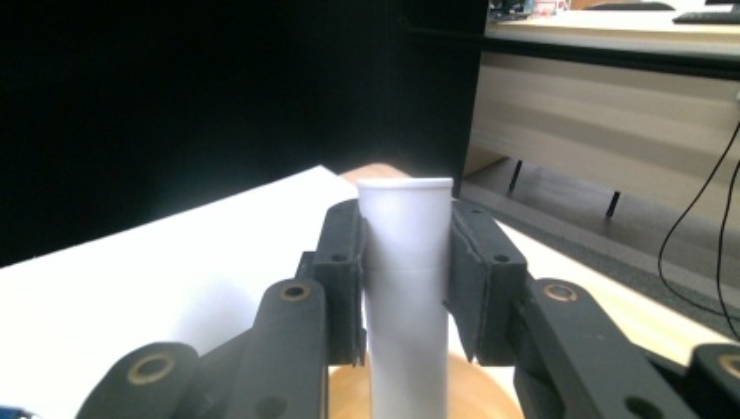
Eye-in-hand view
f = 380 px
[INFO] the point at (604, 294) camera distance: 326mm
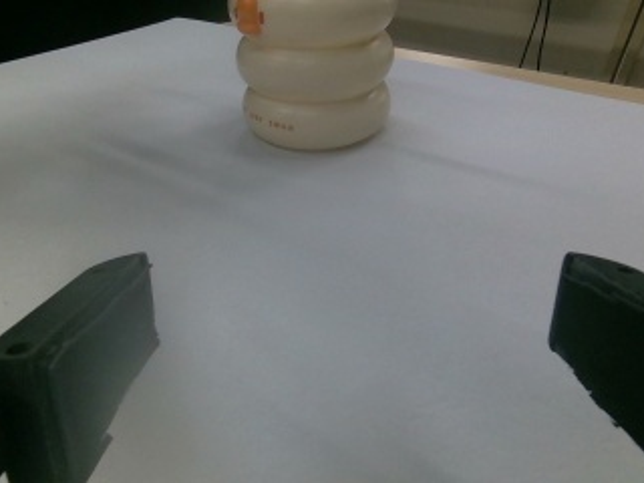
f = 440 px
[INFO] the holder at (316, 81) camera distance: 254mm
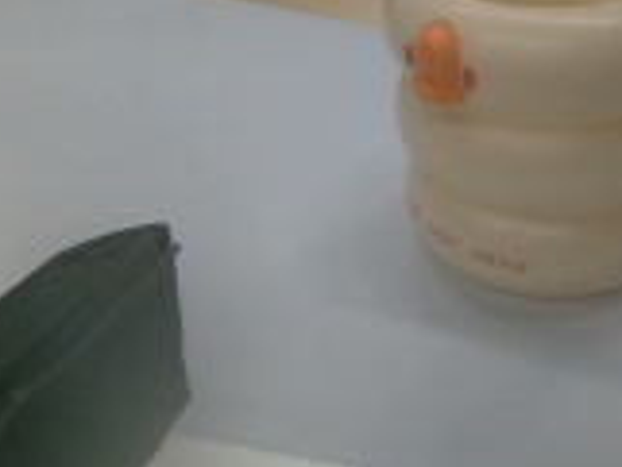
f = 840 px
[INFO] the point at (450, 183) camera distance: 253mm
